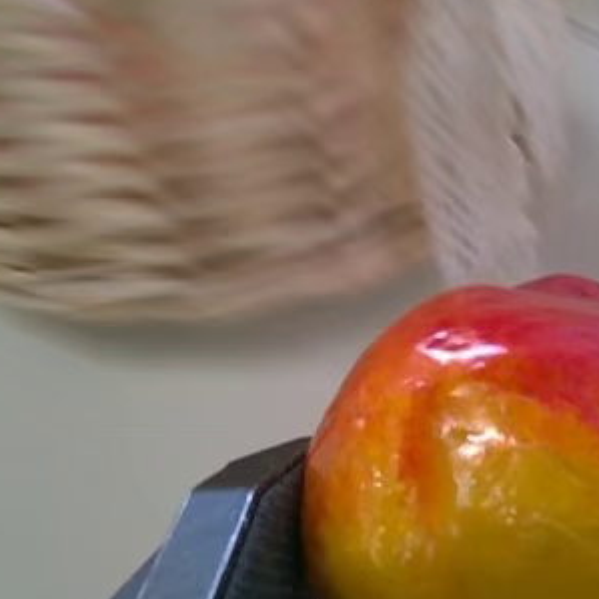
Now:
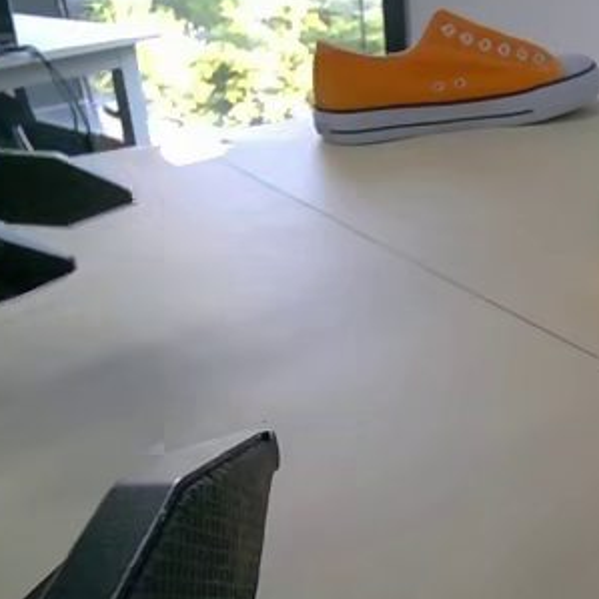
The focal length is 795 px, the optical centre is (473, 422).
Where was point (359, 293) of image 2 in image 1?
out of view
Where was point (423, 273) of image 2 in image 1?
out of view
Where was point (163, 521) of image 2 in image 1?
on the gripper
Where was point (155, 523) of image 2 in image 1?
on the gripper
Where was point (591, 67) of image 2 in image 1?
out of view
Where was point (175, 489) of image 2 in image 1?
on the gripper
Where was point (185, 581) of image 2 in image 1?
on the gripper
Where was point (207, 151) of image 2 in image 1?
out of view
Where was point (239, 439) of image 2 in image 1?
on the gripper
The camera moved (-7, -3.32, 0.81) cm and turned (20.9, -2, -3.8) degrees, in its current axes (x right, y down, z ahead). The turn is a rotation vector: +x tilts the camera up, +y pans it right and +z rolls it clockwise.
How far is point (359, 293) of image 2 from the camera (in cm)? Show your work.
Match in image 1: out of view, so can't triangulate
Depth by eye ≈ 44.0 cm
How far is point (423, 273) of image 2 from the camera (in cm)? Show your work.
Match in image 1: out of view, so can't triangulate
Depth by eye ≈ 46.4 cm
